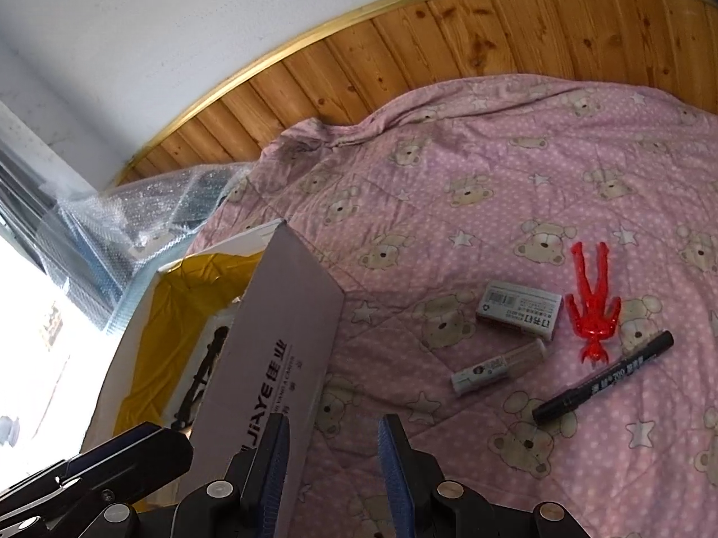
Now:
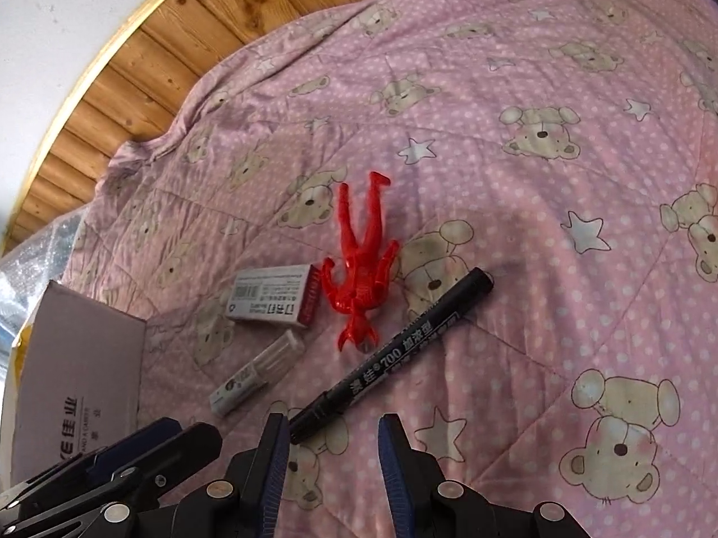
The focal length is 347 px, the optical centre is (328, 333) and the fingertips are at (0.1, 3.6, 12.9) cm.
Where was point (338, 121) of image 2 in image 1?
[558, 185]
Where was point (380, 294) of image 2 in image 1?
[612, 331]
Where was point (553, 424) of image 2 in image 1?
[693, 434]
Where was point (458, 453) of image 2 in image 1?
[649, 442]
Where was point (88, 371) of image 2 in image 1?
[300, 321]
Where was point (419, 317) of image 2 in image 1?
[634, 352]
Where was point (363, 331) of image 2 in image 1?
[599, 353]
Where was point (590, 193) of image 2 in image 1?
out of view
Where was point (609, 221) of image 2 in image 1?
out of view
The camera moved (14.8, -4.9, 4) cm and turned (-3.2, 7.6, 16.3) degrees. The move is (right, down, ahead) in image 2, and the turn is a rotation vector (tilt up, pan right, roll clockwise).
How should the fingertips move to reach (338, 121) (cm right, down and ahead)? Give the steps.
Match in image 1: (558, 185)
Lens distortion: too large to triangulate
Estimated depth ≈ 27.1 cm
Right of the camera ≈ 0.9 cm
Down from the camera ≈ -19.2 cm
Offset = (right, down, depth) − fingertips = (0.9, -19.2, 27.1) − (0.1, 3.6, 12.9) = (0.8, -22.8, 14.2) cm
Between the fingers? no
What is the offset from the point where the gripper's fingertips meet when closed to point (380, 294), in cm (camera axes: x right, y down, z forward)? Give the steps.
Match in image 1: (612, 331)
Lens distortion: too large to triangulate
Estimated depth ≈ 18.1 cm
Right of the camera = (x − centre x) × depth / focal length = (380 − 328) × 18.1 / 347 = 2.7 cm
Down from the camera = (y − centre y) × depth / focal length = (294 − 333) × 18.1 / 347 = -2.0 cm
Offset = (right, down, depth) − fingertips = (2.7, -2.0, 18.1) − (0.1, 3.6, 12.9) = (2.6, -5.6, 5.2) cm
Between the fingers? no
